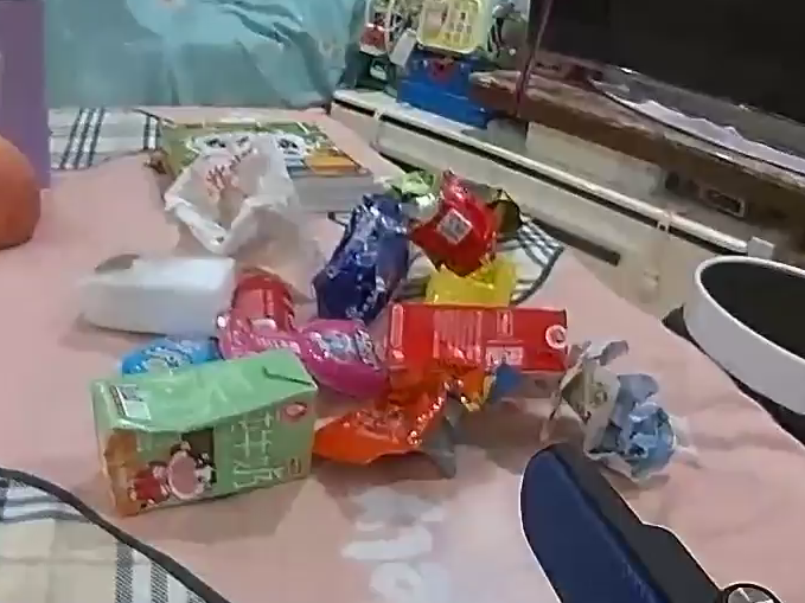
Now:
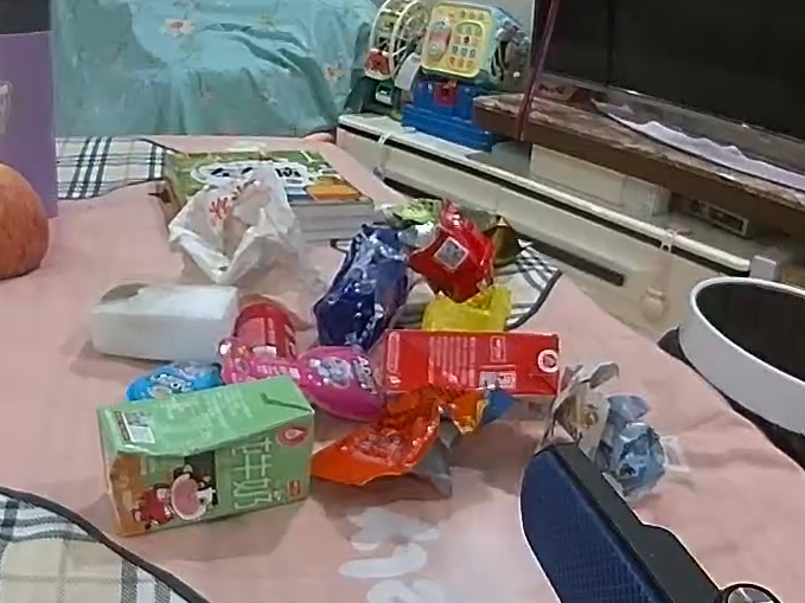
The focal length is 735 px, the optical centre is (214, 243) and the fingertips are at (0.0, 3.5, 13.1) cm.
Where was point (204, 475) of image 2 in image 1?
[202, 452]
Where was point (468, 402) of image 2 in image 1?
[475, 378]
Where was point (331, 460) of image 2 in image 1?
[333, 437]
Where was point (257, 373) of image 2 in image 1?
[257, 347]
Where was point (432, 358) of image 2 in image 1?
[436, 332]
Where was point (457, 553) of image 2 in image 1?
[461, 535]
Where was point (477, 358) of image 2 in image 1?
[483, 332]
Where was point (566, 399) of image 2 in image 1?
[574, 377]
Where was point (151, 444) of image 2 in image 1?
[147, 420]
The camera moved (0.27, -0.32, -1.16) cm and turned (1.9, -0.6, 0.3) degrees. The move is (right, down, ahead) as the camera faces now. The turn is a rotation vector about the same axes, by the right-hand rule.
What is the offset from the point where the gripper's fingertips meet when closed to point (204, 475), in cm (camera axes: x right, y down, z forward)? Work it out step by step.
In image 1: (202, 452)
Lens distortion: small
With the camera's turn undone = (202, 452) rotated by (-1.9, 0.6, -0.3) degrees = (211, 479)
Shift in x = 211 - 204 = 7 px, too small to triangulate
Estimated depth: about 28.3 cm
Right of the camera: about -0.4 cm
Down from the camera: about 9.3 cm
From the fingertips = (right, down, depth) - fingertips = (-0.4, 9.3, 28.3) - (0.0, 3.5, 13.1) = (-0.4, 5.8, 15.2) cm
Between the fingers? no
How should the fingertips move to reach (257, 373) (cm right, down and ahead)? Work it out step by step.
In image 1: (257, 347)
Lens distortion: small
With the camera's turn undone = (257, 347) rotated by (-1.9, 0.6, -0.3) degrees = (266, 372)
Shift in x = 266 - 257 = 9 px, too small to triangulate
Estimated depth: about 34.0 cm
Right of the camera = (x - centre x) * depth / focal length = (257 - 214) * 34.0 / 735 = 2.0 cm
Down from the camera = (y - centre y) * depth / focal length = (373 - 243) * 34.0 / 735 = 6.0 cm
From the fingertips = (right, down, depth) - fingertips = (2.0, 6.0, 34.0) - (0.0, 3.5, 13.1) = (2.0, 2.5, 20.9) cm
Between the fingers? no
